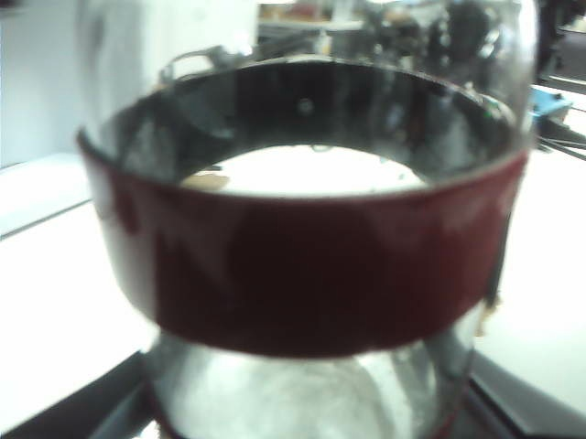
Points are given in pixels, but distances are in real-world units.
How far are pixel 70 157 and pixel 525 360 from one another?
32.3 cm

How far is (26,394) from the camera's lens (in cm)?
19.8

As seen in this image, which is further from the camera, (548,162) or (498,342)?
(548,162)

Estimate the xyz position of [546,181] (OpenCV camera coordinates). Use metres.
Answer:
(0.221, -0.035, 0.377)

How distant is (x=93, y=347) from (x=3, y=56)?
17.4 cm

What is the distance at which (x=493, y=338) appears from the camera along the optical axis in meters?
0.234

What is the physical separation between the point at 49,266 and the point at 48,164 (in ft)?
0.247

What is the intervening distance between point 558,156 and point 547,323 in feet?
0.789

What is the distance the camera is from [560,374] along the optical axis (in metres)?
0.218

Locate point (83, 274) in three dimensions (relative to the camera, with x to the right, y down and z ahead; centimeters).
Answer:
(-13.8, 3.4, 26.5)

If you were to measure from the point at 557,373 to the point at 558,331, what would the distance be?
0.100 ft

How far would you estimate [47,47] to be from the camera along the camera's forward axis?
25.6 cm

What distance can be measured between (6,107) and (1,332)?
0.135 m

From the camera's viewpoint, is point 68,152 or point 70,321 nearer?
point 70,321

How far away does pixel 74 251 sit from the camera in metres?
0.281

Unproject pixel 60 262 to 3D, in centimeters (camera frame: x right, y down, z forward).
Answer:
(-15.7, 2.7, 27.4)

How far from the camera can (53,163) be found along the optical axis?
297 millimetres

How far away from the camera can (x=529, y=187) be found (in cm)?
36.8

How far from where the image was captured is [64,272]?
267 mm

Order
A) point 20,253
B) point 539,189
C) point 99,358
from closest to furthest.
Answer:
point 99,358
point 20,253
point 539,189

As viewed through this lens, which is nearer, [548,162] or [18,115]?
[18,115]

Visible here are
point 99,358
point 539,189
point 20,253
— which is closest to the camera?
point 99,358

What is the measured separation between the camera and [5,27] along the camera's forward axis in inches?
9.13
